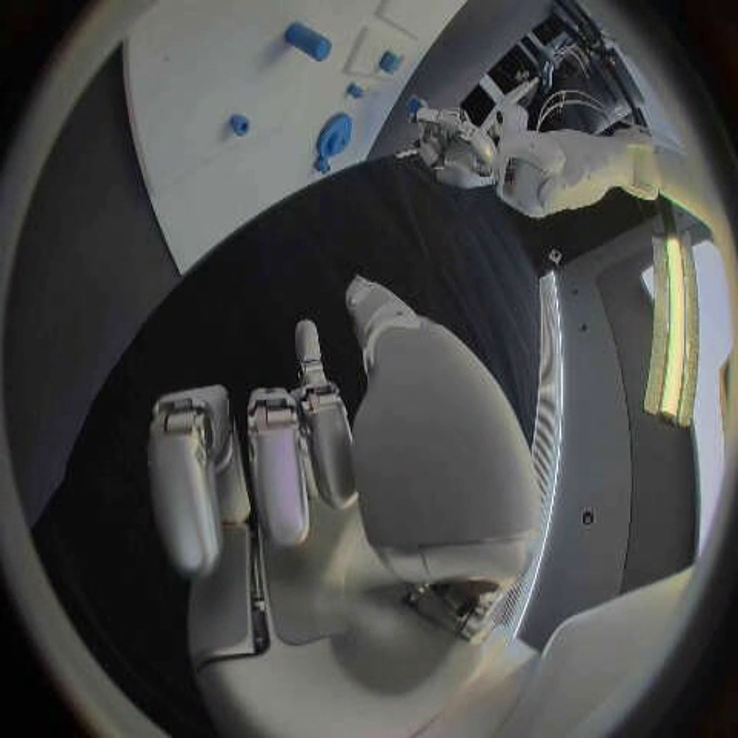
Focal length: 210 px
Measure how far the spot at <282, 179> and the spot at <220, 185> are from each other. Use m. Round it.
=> 0.10 metres
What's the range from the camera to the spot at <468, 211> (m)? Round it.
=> 1.22 metres
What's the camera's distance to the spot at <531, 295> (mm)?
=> 1572 millimetres
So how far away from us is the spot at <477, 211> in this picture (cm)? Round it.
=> 131 centimetres
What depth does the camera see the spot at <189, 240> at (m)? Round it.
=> 0.16 metres
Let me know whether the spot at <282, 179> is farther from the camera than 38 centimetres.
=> no
